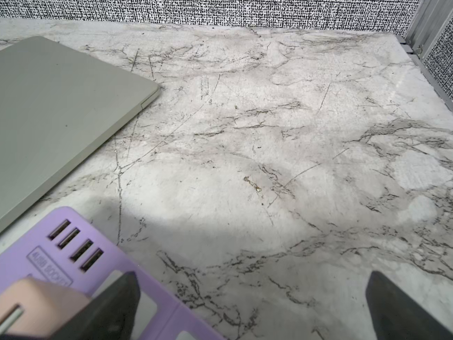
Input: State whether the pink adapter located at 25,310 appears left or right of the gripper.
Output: left
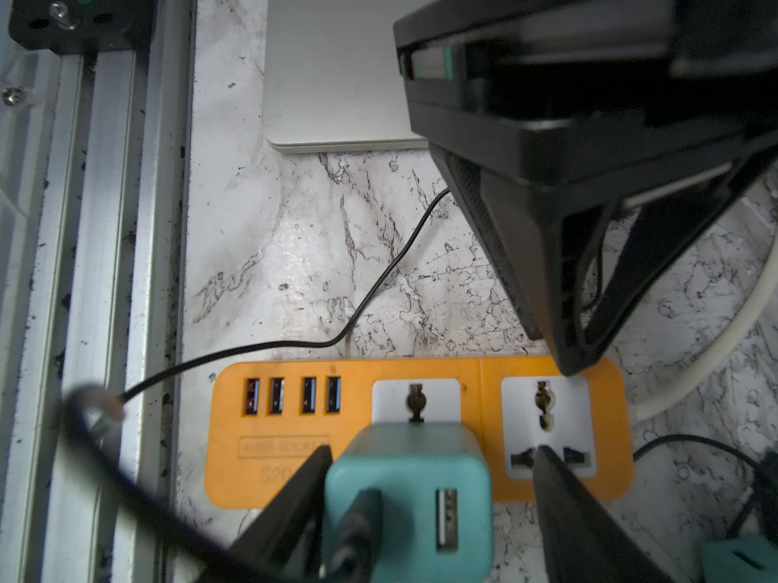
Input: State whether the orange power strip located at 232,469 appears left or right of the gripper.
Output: left
